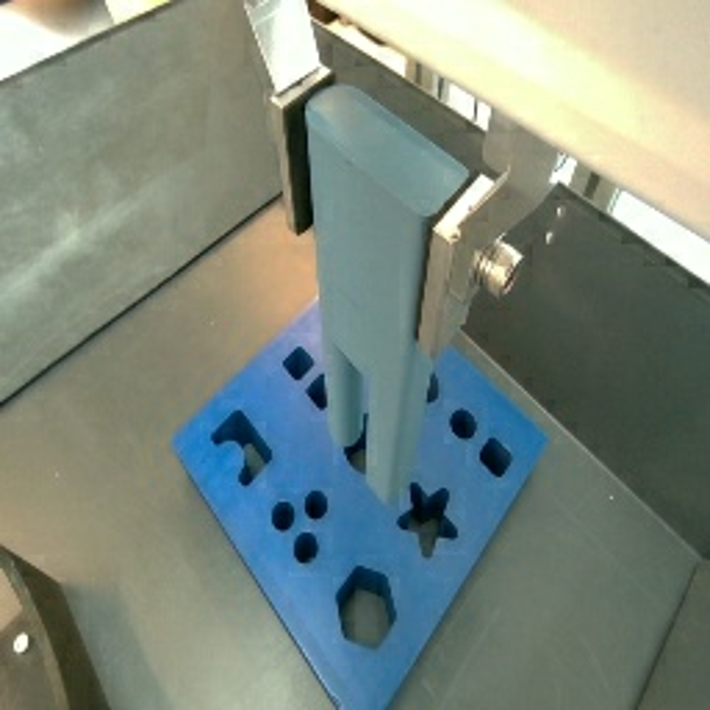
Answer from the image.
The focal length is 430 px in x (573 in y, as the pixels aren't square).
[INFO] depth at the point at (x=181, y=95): 0.517m
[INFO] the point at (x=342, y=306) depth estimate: 0.157m
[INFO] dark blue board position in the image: (x=353, y=520)
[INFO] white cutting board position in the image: not in the image
